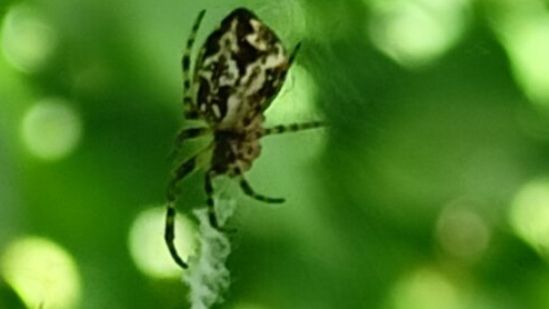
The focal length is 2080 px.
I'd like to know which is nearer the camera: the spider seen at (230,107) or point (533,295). spider seen at (230,107)
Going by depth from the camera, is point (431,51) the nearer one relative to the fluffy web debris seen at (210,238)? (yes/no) No.
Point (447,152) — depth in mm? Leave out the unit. 143
